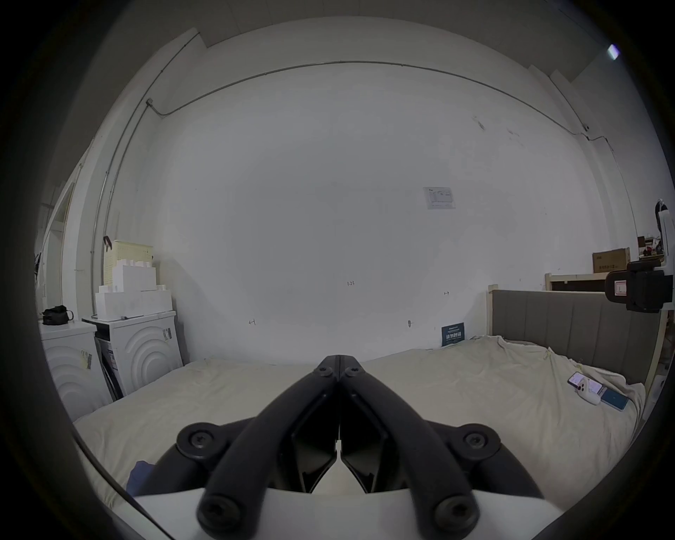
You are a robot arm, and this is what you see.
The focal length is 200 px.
I want to know how far the spot at pixel 167,207 is from the spot at pixel 218,270. Give it in centimetres. 85 cm.
What distance is the spot at pixel 508,310 from the camera at in centimetres? 87 cm.
Of the spot at pixel 198,222 and the spot at pixel 163,289, which one is farther from the camera? The spot at pixel 198,222.
depth of the spot at pixel 293,199
Give it in centimetres. 121 cm.
how far the spot at pixel 438,122 from the spot at pixel 163,289
Give it in centimetres. 250 cm.
